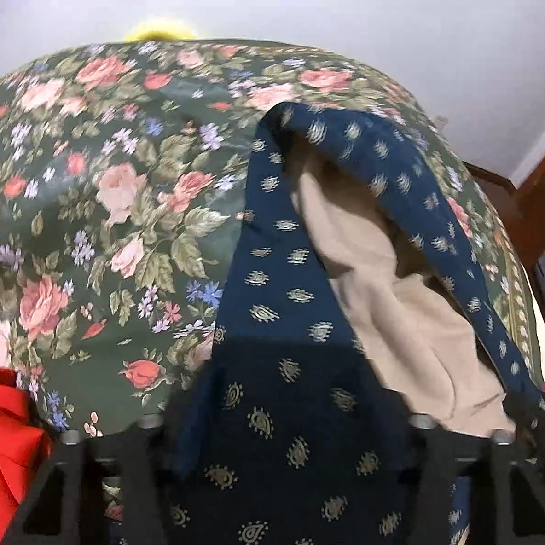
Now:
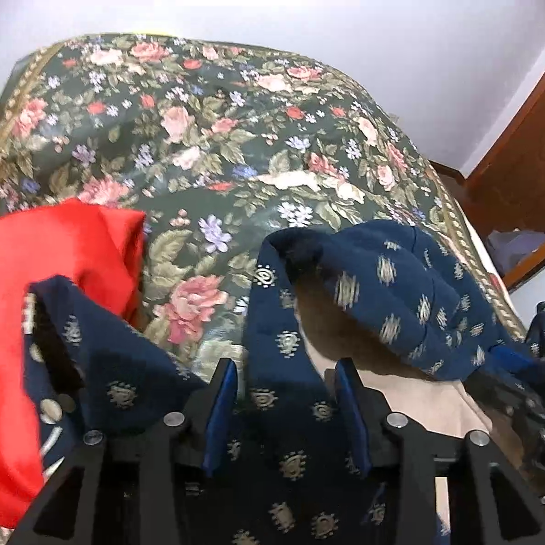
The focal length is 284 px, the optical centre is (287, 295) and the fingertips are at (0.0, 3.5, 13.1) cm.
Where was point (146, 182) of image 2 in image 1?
[86, 291]
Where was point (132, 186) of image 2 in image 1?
[72, 294]
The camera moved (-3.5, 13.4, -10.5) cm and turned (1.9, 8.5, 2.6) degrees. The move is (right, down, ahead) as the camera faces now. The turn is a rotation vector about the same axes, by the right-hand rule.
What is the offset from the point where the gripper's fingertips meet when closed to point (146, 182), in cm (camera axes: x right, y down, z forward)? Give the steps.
Match in image 1: (86, 291)
Lens distortion: too large to triangulate
Depth ≈ 26.6 cm
Right of the camera ≈ -15.5 cm
Down from the camera ≈ -12.4 cm
Offset = (right, down, depth) − fingertips = (-15.5, -12.4, 26.6) − (0.0, 3.5, 13.1) = (-15.5, -15.9, 13.5) cm
Between the fingers? no
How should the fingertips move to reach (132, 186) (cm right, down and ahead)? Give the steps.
Match in image 1: (72, 294)
Lens distortion: too large to triangulate
Depth ≈ 26.3 cm
Right of the camera ≈ -17.2 cm
Down from the camera ≈ -12.0 cm
Offset = (right, down, depth) − fingertips = (-17.2, -12.0, 26.3) − (0.0, 3.5, 13.1) = (-17.2, -15.5, 13.2) cm
Between the fingers? no
